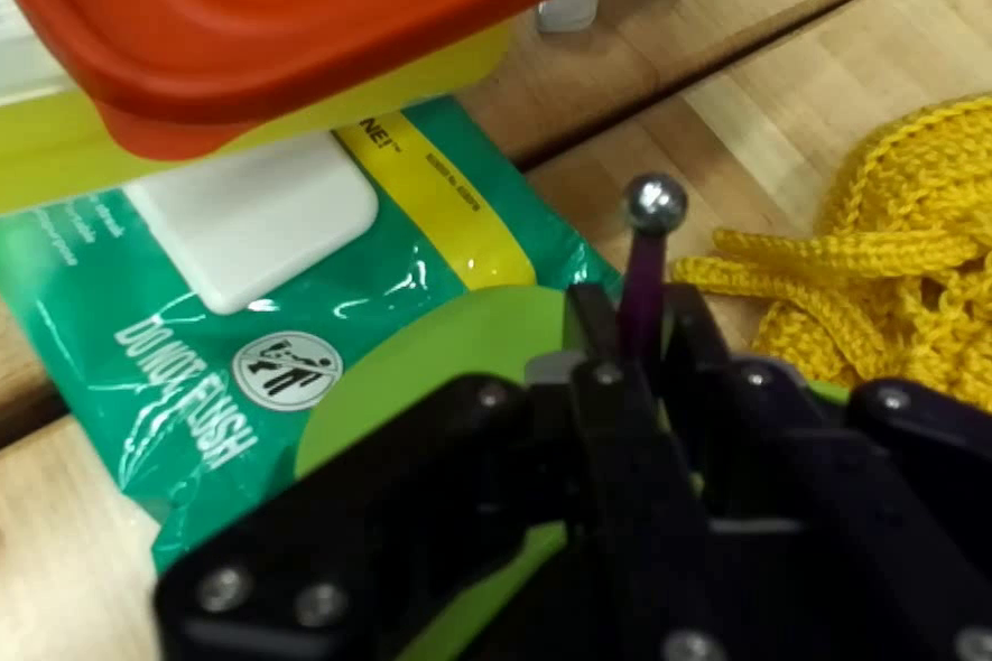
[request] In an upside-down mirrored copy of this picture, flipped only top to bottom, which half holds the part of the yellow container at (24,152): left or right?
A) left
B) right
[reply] A
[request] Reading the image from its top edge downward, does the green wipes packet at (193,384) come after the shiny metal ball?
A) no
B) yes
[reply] B
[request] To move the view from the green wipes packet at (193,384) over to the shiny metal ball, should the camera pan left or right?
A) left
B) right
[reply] B
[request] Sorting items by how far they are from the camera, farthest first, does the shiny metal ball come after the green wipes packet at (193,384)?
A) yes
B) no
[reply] A
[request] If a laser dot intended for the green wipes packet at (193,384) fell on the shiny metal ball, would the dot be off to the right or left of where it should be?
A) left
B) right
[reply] B
